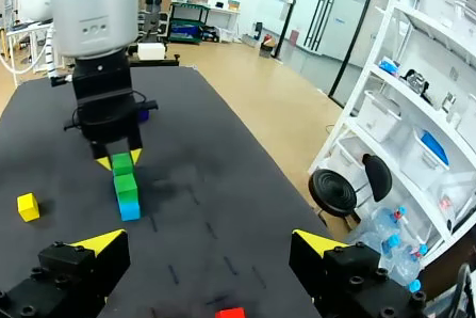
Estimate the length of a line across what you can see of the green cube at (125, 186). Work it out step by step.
True span ~ 3.9 cm
Edges: (123, 175), (128, 202)
Span in pixels = sqrt((128 - 123)**2 + (202 - 175)**2) = 27 px
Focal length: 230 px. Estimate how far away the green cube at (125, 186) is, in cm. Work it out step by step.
Distance from the camera = focal length * true span / span in pixels = 230 * 3.9 / 27 = 33.2 cm
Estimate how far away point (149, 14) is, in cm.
196.0
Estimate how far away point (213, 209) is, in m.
0.378
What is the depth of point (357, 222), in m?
1.264
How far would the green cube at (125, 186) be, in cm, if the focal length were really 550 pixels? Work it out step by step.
Distance from the camera = focal length * true span / span in pixels = 550 * 3.9 / 27 = 79.4 cm
